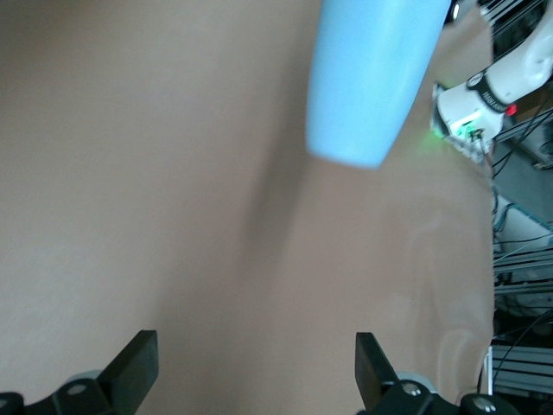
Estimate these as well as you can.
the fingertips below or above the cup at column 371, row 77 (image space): below
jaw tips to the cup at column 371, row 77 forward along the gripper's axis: 1.3 centimeters
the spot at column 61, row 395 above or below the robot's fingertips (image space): below
